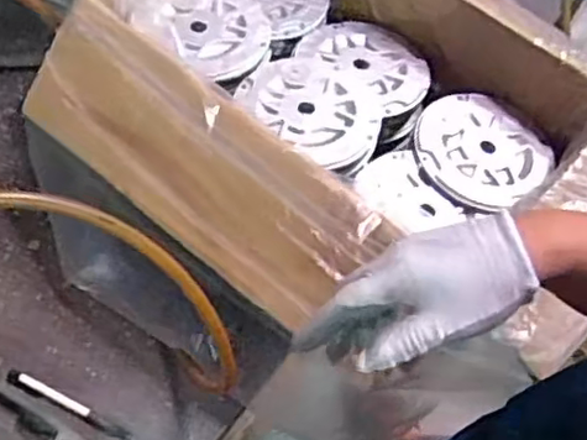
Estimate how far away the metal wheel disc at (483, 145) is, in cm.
70.1
